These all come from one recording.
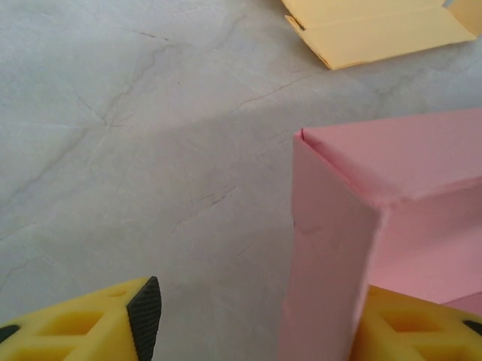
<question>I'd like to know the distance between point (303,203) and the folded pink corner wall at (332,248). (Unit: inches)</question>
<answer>roughly 0.6 in</answer>
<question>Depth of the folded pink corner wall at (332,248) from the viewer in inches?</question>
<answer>roughly 2.6 in</answer>
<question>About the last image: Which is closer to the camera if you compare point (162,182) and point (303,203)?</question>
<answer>point (303,203)</answer>
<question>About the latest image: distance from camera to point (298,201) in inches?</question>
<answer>roughly 3.2 in</answer>
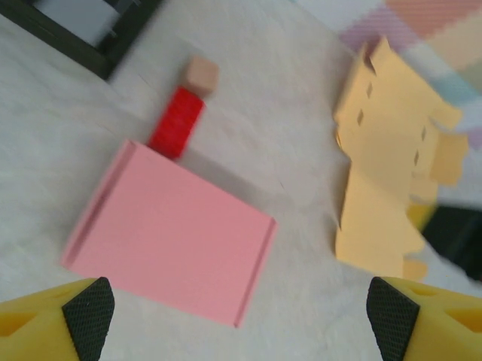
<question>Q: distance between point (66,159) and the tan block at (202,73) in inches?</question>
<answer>roughly 5.6 in</answer>
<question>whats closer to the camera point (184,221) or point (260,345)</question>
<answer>point (184,221)</answer>
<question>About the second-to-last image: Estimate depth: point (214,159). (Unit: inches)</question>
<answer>roughly 6.2 in</answer>
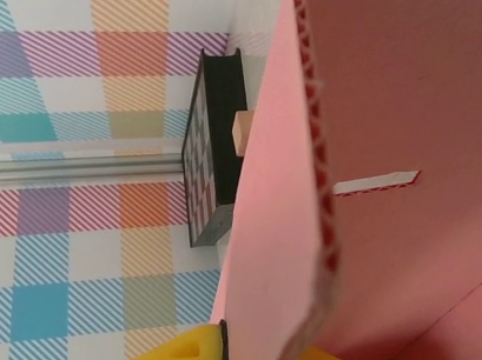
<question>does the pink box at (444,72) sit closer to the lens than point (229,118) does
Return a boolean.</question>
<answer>true</answer>
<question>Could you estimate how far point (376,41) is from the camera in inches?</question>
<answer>roughly 2.9 in</answer>
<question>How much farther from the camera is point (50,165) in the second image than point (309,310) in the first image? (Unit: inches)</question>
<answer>6.0 in</answer>
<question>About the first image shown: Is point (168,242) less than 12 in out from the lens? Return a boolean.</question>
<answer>true</answer>
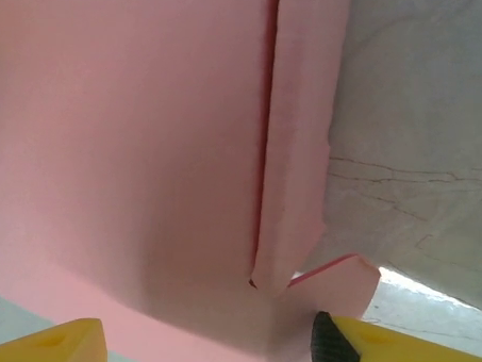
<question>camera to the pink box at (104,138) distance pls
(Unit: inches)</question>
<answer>roughly 3.5 in</answer>
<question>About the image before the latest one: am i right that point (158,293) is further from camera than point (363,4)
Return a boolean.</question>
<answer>true</answer>
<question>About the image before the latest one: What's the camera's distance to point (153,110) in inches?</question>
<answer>roughly 28.1 in</answer>
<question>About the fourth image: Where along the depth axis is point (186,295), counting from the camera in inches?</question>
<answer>roughly 3.7 in</answer>
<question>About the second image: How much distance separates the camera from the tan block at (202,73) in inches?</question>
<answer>roughly 11.1 in</answer>
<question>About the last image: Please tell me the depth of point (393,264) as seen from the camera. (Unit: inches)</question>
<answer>roughly 4.3 in</answer>
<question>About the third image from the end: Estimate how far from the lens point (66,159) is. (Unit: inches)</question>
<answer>roughly 9.5 in</answer>
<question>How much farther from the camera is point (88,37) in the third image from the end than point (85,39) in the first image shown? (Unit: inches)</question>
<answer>2.0 in</answer>
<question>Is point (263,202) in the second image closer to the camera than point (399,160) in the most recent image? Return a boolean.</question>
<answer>false</answer>
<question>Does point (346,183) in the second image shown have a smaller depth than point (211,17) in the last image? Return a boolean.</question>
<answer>false</answer>
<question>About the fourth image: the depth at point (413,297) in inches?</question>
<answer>roughly 4.4 in</answer>
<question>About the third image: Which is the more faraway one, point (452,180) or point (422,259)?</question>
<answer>point (422,259)</answer>
